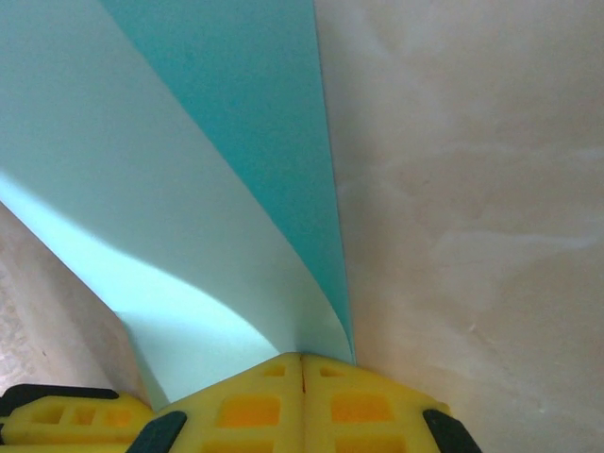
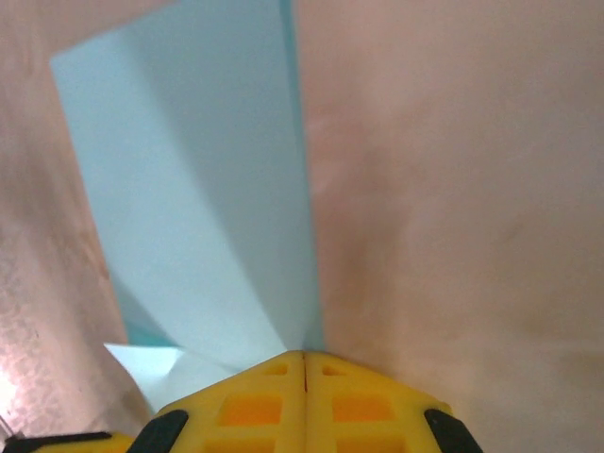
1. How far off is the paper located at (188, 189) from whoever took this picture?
4.1in
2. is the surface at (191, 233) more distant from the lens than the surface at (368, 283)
Yes
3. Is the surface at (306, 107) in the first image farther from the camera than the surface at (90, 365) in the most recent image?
No
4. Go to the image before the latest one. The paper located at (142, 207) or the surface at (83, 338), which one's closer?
The paper located at (142, 207)
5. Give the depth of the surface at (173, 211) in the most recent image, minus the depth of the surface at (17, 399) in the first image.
-1.0in
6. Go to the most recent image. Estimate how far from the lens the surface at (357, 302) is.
3.1in
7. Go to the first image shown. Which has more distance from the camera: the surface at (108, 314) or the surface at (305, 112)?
The surface at (108, 314)
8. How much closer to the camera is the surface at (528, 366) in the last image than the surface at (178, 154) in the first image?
0.9in
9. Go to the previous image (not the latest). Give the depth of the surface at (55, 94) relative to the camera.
4.2in
